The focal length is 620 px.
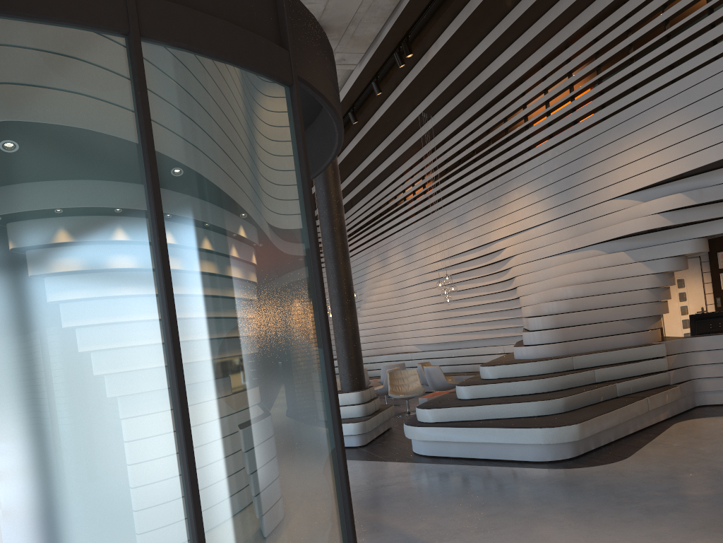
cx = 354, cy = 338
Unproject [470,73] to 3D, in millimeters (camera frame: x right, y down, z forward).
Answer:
(1945, -4426, 10409)

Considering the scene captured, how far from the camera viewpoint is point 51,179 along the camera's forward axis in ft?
5.12

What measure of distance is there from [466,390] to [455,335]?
21.2 feet

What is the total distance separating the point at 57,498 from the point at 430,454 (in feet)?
19.5

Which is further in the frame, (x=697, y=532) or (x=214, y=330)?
(x=697, y=532)

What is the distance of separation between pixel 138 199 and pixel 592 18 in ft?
27.6

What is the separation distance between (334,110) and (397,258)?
13.3 m

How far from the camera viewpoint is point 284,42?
2.16 metres

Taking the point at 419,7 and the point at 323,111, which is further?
the point at 419,7

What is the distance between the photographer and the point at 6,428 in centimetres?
149

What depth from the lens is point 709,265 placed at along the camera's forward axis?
410 inches

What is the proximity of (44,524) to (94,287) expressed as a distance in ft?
1.95

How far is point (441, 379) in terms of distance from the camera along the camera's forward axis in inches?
450

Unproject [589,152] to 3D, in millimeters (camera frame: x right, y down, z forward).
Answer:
(3270, -2593, 8664)

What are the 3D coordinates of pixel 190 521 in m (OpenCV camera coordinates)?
(-0.45, 0.50, 1.70)

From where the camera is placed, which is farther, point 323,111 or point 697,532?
point 697,532

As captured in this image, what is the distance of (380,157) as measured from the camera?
14689 millimetres

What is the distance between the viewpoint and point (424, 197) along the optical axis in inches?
545

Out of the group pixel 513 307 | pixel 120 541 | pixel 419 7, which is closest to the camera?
pixel 120 541

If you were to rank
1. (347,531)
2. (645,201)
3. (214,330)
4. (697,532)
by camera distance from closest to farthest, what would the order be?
(214,330) < (347,531) < (697,532) < (645,201)

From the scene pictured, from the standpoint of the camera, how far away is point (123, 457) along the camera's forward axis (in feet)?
5.27

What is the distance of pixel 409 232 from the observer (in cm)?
1486

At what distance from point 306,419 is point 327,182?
7327mm
